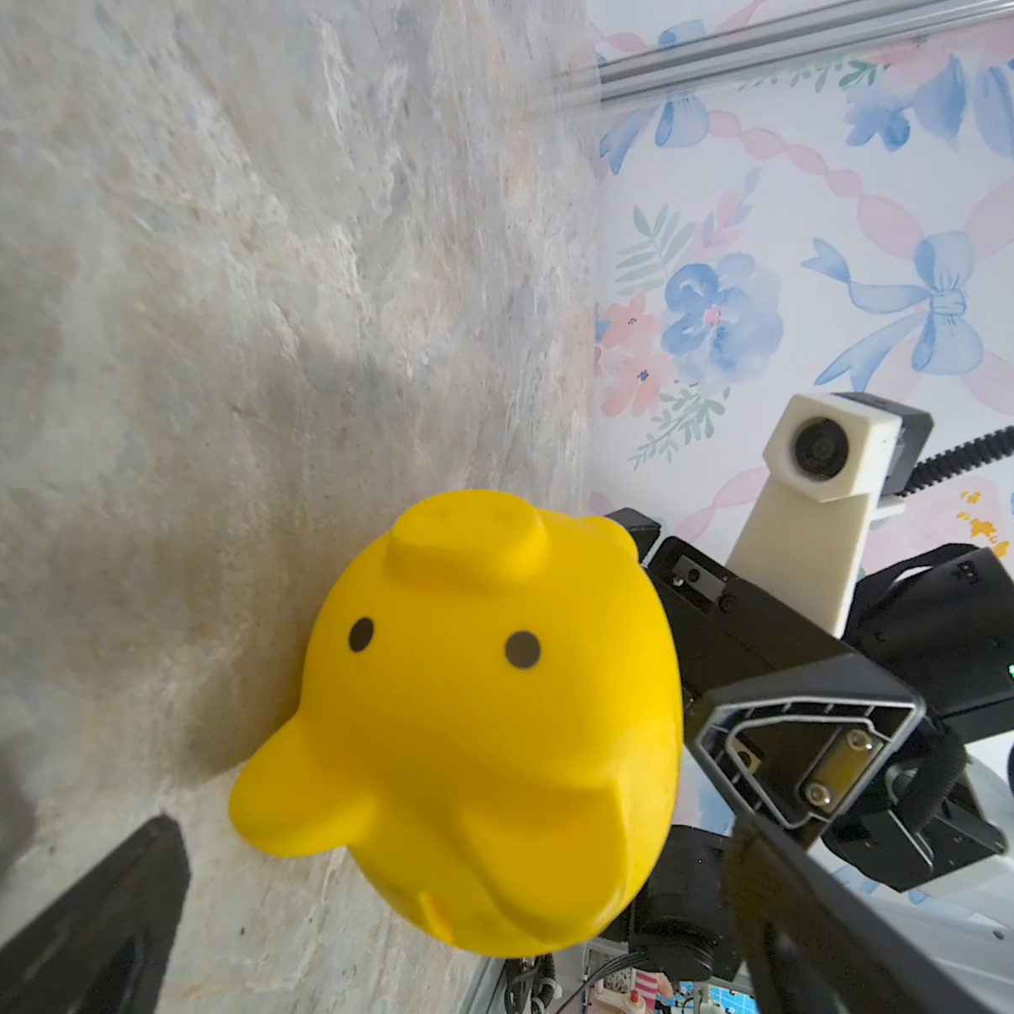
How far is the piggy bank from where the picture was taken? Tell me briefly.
Depth: 10.5 centimetres.
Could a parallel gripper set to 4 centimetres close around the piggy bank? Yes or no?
No.
